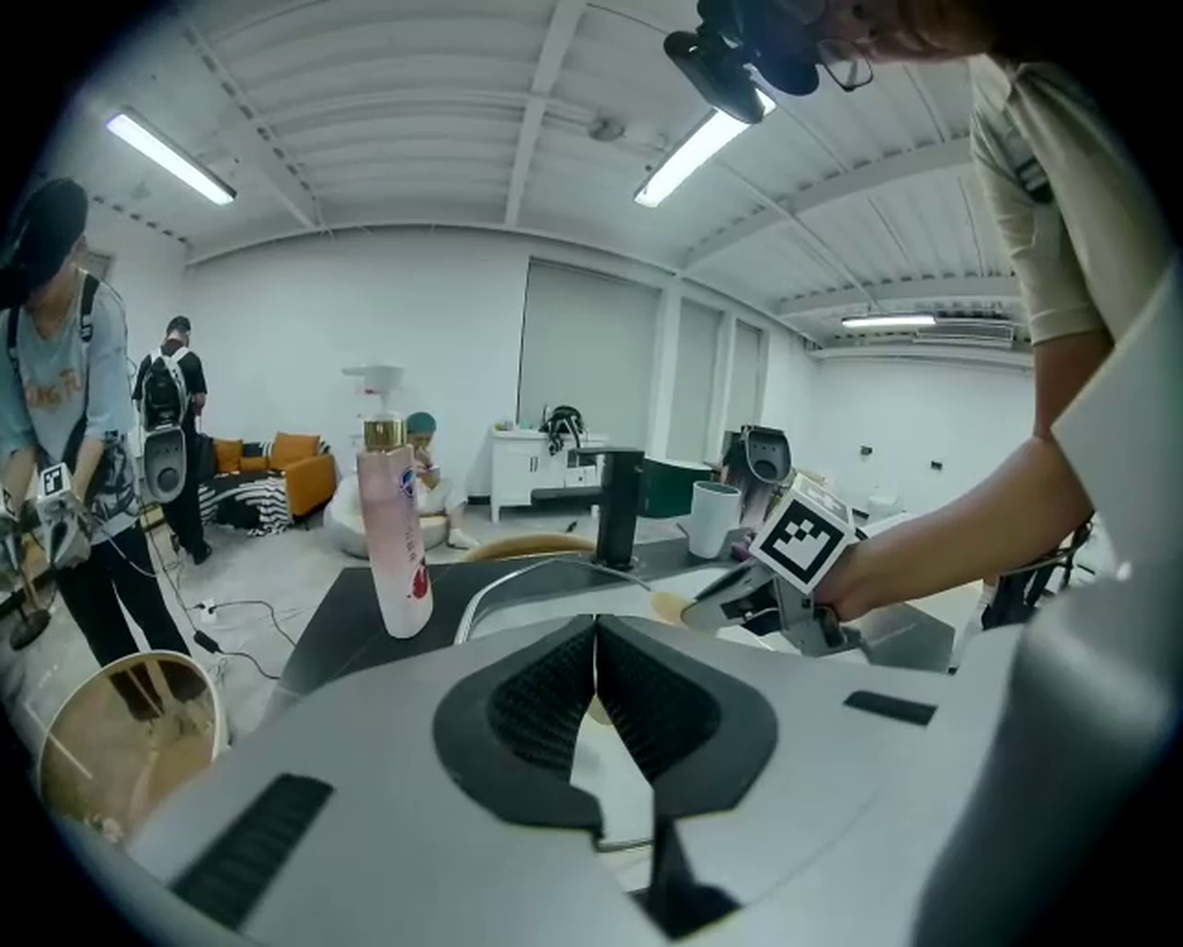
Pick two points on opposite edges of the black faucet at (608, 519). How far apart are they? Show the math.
True span ≈ 17.3 cm
Opposite edges: (608, 448), (608, 565)
Span in the image = 565 − 448 = 117 px
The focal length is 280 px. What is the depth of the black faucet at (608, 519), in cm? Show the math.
Distance from the camera = focal length × true span / span in the image = 280 × 17.3 / 117 = 41.4 cm
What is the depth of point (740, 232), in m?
1.830
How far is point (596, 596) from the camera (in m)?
0.359
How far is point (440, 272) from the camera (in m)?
2.111
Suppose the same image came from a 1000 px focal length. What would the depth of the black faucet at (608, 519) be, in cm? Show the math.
Distance from the camera = focal length × true span / span in the image = 1000 × 17.3 / 117 = 147.9 cm
